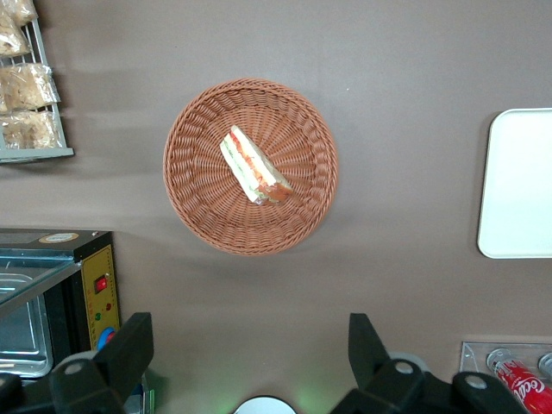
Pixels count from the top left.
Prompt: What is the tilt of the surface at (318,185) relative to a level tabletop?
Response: Approx. 54 deg.

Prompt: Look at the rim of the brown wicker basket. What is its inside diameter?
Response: Approx. 274 mm.

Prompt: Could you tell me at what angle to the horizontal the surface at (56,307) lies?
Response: Approx. 6 deg.

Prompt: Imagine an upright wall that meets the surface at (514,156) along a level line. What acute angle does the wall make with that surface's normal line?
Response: Approx. 0 deg.

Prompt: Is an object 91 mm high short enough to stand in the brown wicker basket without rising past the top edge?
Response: No.

